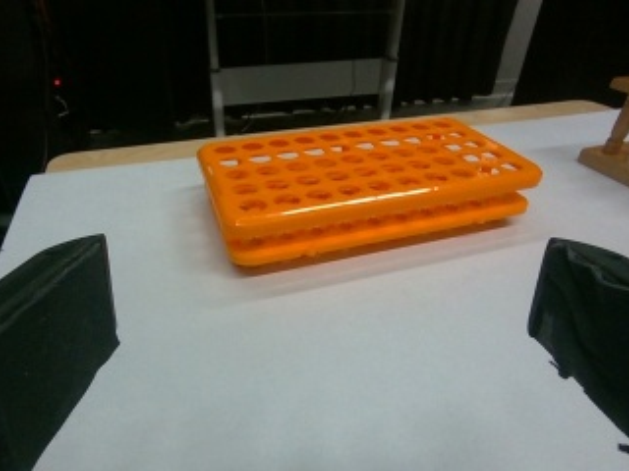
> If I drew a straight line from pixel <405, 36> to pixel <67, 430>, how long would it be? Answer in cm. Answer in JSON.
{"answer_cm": 242.1}
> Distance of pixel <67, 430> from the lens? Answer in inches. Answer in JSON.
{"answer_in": 7.4}
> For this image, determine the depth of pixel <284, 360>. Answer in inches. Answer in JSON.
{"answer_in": 9.1}
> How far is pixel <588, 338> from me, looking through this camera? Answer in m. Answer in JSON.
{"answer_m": 0.075}
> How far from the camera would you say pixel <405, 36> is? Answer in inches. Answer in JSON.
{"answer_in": 88.5}
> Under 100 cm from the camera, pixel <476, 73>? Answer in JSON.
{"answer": false}
